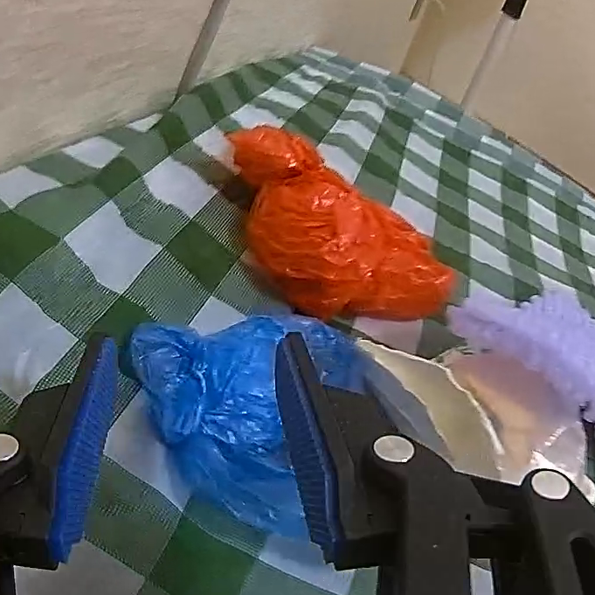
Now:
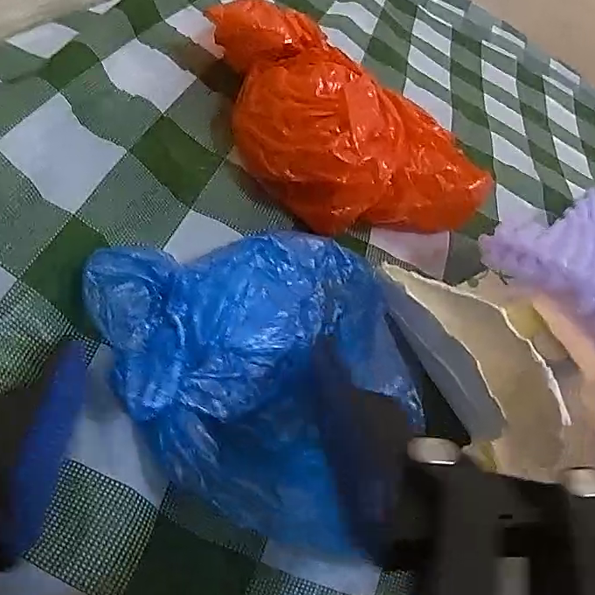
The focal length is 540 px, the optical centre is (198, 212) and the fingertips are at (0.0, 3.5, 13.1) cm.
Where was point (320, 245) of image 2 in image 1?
[309, 323]
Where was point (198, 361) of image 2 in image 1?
[215, 403]
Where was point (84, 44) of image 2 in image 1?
[128, 160]
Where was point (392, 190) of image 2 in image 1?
[371, 285]
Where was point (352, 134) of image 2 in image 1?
[339, 240]
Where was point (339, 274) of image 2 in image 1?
[325, 346]
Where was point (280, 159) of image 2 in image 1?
[282, 259]
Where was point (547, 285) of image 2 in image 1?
[501, 347]
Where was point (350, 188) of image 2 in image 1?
[337, 283]
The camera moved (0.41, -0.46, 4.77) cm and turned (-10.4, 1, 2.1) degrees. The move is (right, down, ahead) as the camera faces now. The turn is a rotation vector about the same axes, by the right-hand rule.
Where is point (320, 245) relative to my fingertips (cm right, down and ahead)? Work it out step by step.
Match in image 1: (309, 323)
Lens distortion: too large to triangulate
Depth ≈ 14.3 cm
Right of the camera = (x − centre x) × depth / focal length = (320 − 198) × 14.3 / 540 = 3.2 cm
Down from the camera = (y − centre y) × depth / focal length = (245 − 212) × 14.3 / 540 = 0.9 cm
Offset = (right, down, depth) − fingertips = (3.2, 0.9, 14.3) − (0.0, 3.5, 13.1) = (3.2, -2.6, 1.2) cm
Between the fingers? no
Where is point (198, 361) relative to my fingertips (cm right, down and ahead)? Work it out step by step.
Match in image 1: (215, 403)
Lens distortion: too large to triangulate
Depth ≈ 12.1 cm
Right of the camera = (x − centre x) × depth / focal length = (198 − 198) × 12.1 / 540 = 0.0 cm
Down from the camera = (y − centre y) × depth / focal length = (361 − 212) × 12.1 / 540 = 3.3 cm
Offset = (right, down, depth) − fingertips = (0.0, 3.3, 12.1) − (0.0, 3.5, 13.1) = (0.0, -0.2, -1.0) cm
Between the fingers? yes
